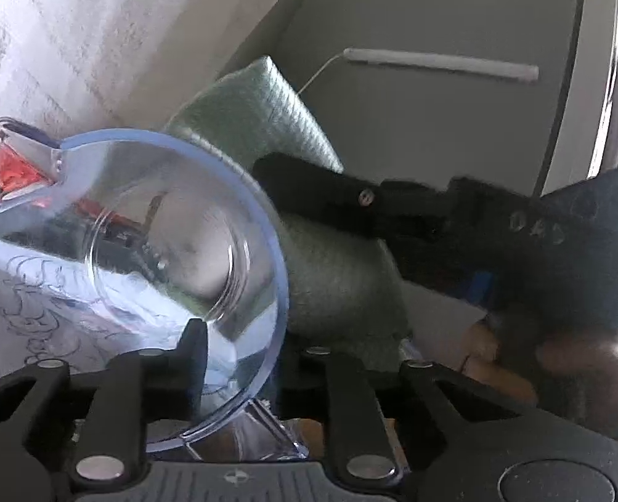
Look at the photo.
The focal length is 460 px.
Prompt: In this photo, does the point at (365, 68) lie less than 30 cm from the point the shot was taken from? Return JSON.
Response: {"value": false}

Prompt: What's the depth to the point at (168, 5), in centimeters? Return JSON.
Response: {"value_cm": 45.1}

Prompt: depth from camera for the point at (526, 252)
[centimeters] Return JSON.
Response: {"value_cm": 13.6}

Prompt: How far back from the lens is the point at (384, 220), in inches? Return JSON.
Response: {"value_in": 6.0}

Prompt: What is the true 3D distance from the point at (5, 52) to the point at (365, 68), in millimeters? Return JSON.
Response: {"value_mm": 505}

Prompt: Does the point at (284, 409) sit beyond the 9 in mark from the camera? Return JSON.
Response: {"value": false}

